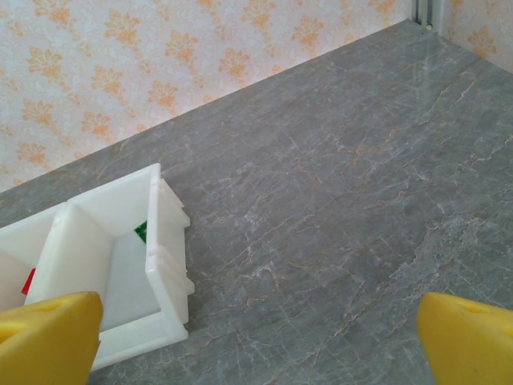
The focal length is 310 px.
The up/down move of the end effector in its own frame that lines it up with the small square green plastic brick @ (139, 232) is 12.8 cm down.
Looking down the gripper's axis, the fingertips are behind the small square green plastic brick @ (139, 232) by 23.2 cm.
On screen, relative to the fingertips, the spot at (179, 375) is lower.
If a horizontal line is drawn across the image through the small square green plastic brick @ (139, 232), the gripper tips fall below it.
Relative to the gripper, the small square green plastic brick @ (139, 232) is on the left.
